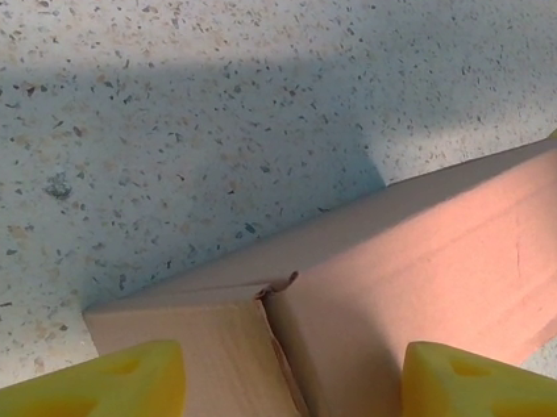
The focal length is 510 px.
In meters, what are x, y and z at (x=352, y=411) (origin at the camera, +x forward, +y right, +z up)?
(0.087, 0.012, -0.034)

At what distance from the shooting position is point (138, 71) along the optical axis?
187mm

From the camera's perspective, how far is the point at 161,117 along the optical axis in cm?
18.9

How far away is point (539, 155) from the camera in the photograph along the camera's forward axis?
142mm

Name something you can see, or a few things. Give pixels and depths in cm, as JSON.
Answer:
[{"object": "paper box", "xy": [457, 246], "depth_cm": 11.2}, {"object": "table", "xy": [128, 23], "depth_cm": 18.7}]

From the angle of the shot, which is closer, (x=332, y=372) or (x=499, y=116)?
(x=332, y=372)

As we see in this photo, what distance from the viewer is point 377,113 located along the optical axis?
26.1 cm

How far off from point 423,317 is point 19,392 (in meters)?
0.071

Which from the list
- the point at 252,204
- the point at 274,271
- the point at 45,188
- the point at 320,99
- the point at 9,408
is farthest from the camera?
the point at 320,99

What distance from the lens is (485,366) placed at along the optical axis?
0.259 ft

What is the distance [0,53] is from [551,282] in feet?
0.573

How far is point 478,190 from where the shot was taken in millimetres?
121

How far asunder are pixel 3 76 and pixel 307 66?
0.130 metres

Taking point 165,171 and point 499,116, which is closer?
point 165,171

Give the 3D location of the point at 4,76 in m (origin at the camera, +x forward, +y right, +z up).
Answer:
(0.159, -0.086, 0.041)

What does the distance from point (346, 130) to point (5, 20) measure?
0.149 m

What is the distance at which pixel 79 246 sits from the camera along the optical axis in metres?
0.165

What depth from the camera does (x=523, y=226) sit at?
0.424ft
